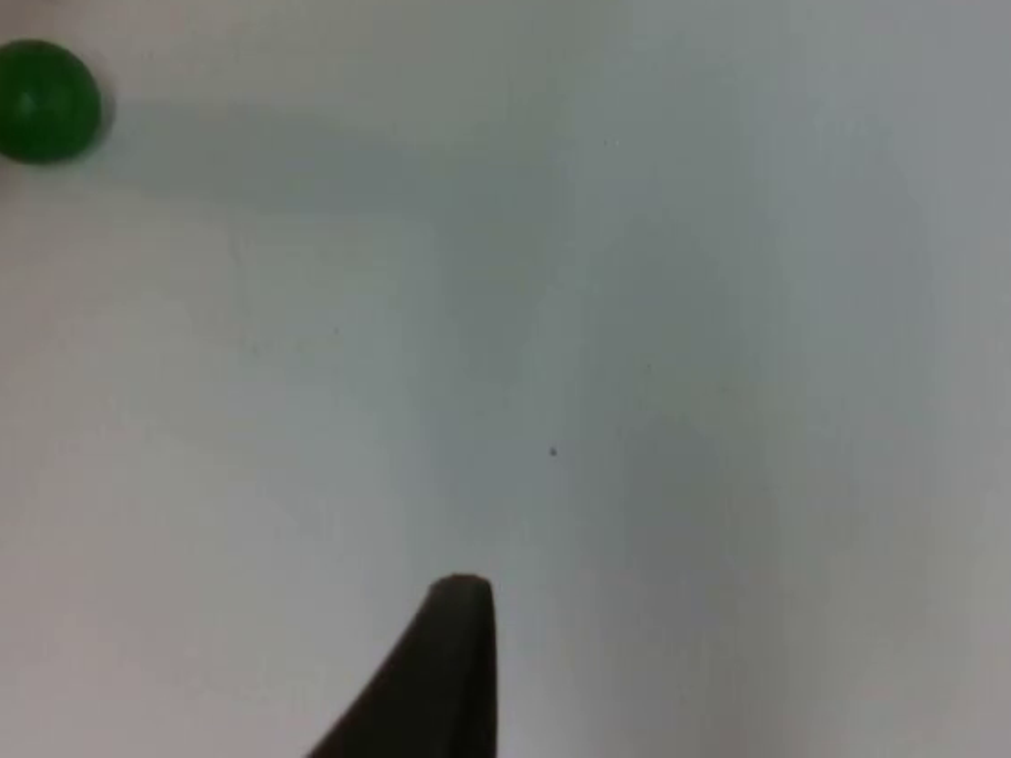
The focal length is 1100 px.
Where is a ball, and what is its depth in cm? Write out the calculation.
Position in the image: (37, 100)
Edge pixels: (38, 40), (38, 163)
Span in the image = 163 - 40 = 123 px
Real span ≈ 4.3 cm
Distance from the camera = focal length · real span / span in the image = 1100 · 4.3 / 123 = 38.5 cm
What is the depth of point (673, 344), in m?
0.399
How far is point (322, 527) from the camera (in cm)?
38.1
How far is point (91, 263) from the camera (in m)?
0.411
